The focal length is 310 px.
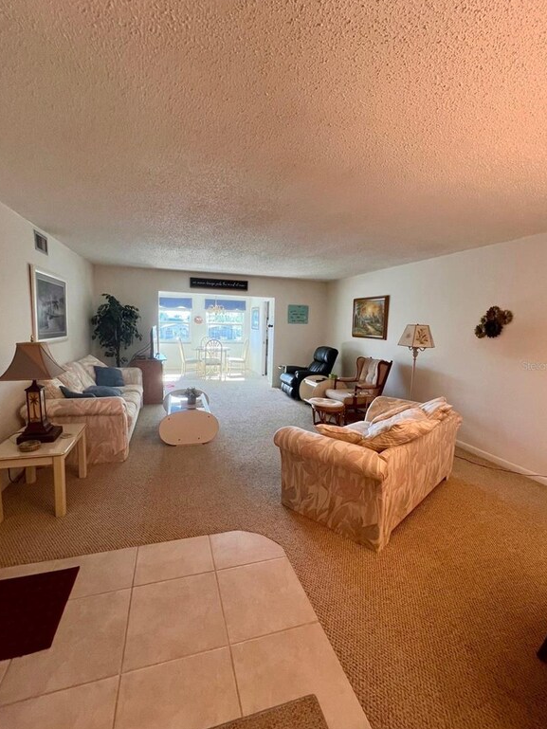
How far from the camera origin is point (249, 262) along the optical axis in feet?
15.9

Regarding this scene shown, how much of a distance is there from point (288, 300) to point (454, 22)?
5797 mm

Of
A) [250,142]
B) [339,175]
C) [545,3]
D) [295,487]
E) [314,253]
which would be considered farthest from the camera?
[314,253]

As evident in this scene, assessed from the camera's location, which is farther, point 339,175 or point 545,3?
point 339,175

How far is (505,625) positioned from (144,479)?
8.68 ft

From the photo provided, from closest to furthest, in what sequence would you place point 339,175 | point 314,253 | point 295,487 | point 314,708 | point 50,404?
point 314,708
point 339,175
point 295,487
point 50,404
point 314,253

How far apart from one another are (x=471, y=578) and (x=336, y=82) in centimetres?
261

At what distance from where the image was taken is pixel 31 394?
239 centimetres

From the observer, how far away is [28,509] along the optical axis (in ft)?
7.54

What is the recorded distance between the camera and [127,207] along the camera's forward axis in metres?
2.63

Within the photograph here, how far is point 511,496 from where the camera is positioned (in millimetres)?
2808

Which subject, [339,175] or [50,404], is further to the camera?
[50,404]

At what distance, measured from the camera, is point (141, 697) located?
119 cm

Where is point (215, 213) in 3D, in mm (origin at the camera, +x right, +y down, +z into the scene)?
(-516, -1336, 2745)

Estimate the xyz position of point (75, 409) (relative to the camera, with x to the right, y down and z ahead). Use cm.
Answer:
(-192, 43, 296)

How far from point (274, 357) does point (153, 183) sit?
4.91m

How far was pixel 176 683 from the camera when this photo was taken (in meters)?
1.24

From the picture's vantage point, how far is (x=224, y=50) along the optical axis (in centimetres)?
109

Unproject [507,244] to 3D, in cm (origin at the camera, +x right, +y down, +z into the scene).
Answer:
(247, -128, 336)

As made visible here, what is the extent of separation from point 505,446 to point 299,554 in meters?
2.75

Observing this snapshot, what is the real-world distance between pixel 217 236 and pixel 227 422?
97.9 inches

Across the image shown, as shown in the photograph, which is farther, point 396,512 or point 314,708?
point 396,512

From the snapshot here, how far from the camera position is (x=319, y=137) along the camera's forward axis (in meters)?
1.60
